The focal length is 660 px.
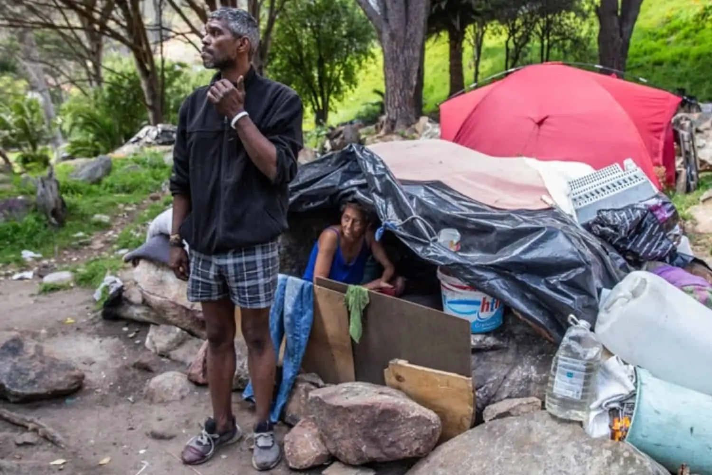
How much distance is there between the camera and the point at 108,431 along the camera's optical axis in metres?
3.11

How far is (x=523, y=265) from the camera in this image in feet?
9.91

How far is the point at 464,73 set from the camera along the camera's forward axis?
18.1m

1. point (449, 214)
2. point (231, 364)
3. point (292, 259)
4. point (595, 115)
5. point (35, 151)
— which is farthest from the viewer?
point (35, 151)

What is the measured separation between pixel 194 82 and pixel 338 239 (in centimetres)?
1554

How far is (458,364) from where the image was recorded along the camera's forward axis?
282 centimetres

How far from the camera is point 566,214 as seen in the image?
12.0 ft

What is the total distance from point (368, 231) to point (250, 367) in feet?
3.88

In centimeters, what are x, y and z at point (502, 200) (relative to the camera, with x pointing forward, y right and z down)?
(368, 81, -21)

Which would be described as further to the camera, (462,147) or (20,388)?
(462,147)

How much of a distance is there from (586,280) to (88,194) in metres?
7.00

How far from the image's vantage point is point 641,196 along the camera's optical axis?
3.98 m

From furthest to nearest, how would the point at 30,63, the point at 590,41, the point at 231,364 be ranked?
1. the point at 30,63
2. the point at 590,41
3. the point at 231,364

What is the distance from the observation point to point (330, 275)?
3559mm

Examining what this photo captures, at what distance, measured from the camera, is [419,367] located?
286 cm

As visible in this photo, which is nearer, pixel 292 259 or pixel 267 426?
pixel 267 426

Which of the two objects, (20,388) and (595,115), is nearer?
(20,388)

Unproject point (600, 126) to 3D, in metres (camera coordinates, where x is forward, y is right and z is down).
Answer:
(5.86, 2.16, -0.98)

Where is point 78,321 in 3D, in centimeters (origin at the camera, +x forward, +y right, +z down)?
(442, -184, 56)

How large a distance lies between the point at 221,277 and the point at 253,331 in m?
0.26

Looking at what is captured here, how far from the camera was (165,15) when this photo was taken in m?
29.2

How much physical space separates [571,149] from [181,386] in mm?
3980

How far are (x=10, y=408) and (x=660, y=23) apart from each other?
17.9 meters
